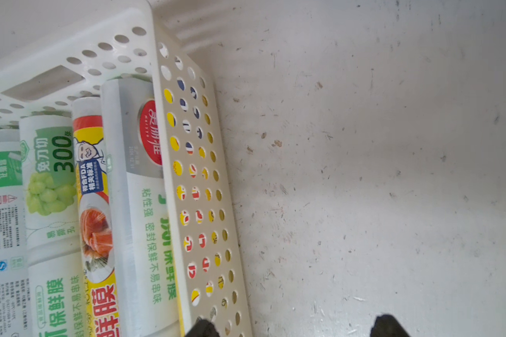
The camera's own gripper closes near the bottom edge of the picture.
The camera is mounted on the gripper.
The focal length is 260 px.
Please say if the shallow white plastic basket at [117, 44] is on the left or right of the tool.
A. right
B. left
B.
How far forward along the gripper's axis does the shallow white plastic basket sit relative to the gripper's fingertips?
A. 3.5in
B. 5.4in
B.
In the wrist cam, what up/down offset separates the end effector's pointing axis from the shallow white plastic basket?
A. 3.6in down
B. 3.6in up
B.
